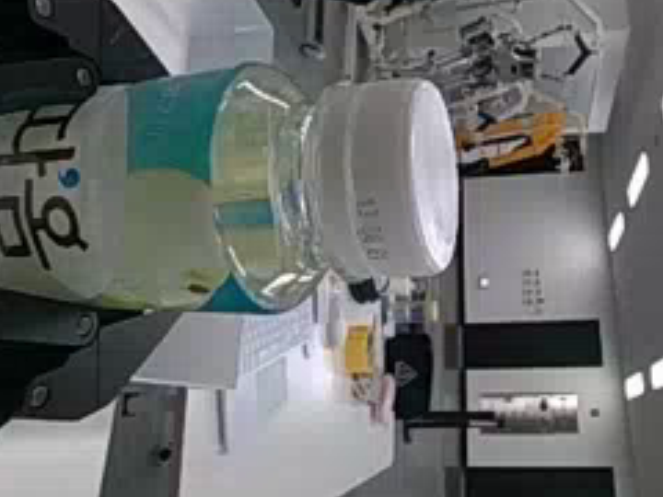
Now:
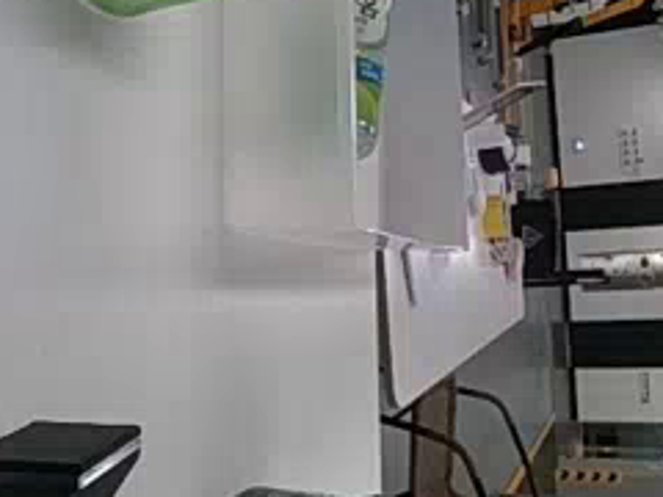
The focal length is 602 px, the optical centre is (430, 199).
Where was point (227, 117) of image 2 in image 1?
out of view
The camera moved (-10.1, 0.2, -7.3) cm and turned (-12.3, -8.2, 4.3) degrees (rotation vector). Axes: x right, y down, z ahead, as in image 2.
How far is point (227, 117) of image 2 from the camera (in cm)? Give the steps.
In image 1: out of view, so can't triangulate
Estimated depth ≈ 35.1 cm
